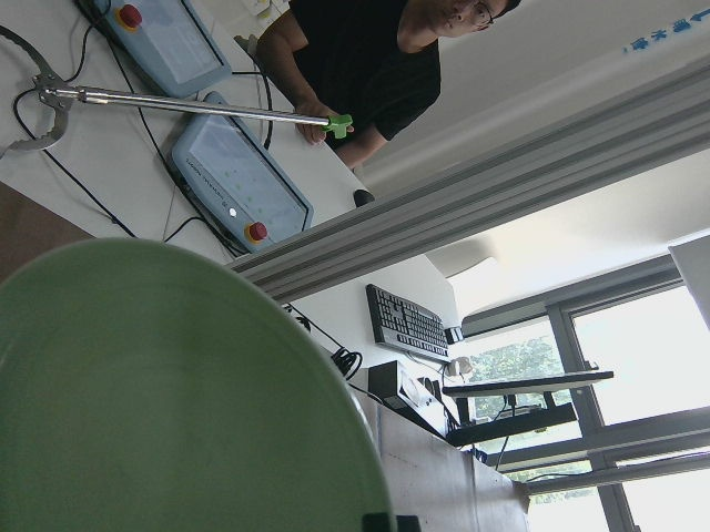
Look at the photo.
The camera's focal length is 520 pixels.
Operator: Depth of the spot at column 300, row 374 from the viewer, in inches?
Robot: 7.7 in
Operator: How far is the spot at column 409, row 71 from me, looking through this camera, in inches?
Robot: 58.4 in
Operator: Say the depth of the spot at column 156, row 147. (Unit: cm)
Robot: 74.9 cm
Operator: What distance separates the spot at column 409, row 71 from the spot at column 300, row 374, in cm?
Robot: 143.4 cm
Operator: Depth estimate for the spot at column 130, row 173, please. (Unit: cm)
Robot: 69.1 cm
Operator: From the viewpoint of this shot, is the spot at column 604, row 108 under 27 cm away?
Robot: nope
